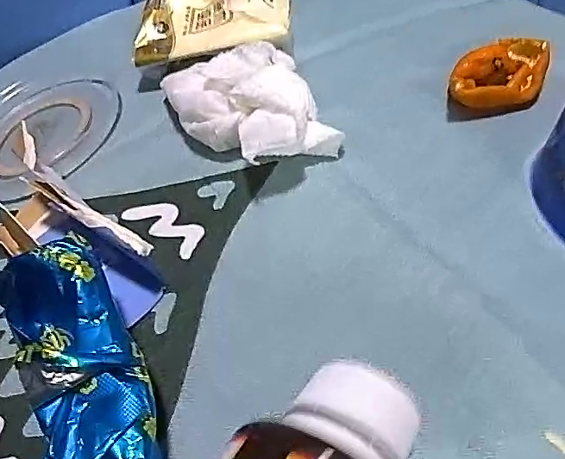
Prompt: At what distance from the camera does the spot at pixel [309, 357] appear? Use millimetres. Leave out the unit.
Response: 151

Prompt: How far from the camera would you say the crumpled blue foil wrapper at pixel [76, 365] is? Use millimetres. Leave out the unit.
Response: 126

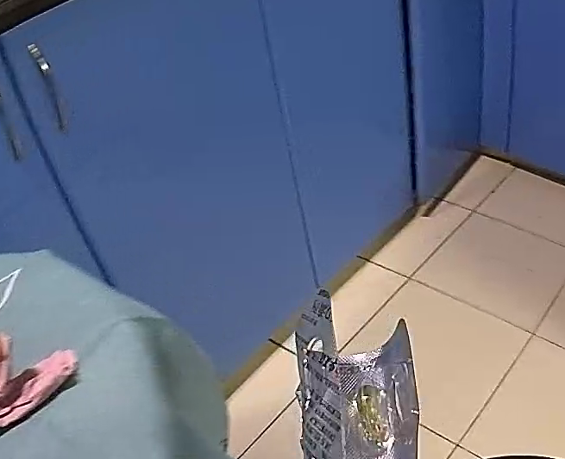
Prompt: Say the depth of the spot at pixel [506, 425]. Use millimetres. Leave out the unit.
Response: 796

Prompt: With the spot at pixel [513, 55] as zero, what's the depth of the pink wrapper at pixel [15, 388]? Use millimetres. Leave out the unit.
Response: -960

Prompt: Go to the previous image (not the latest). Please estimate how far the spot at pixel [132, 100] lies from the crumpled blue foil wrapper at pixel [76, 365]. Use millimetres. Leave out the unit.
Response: 155

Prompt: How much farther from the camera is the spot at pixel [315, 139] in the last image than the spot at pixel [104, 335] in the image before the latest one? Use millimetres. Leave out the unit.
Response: 800

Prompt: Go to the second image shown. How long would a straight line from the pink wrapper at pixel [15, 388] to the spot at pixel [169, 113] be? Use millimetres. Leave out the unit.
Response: 499

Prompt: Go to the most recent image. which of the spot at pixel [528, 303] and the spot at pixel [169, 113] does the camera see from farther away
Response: spot at pixel [528, 303]

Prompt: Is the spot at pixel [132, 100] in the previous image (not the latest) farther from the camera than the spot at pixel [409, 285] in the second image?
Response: No.

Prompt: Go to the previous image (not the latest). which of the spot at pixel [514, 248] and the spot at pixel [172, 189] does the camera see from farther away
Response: spot at pixel [172, 189]

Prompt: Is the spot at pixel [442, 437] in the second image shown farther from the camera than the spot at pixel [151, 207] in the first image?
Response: Yes.

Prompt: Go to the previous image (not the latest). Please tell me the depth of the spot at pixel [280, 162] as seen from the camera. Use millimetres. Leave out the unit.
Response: 204

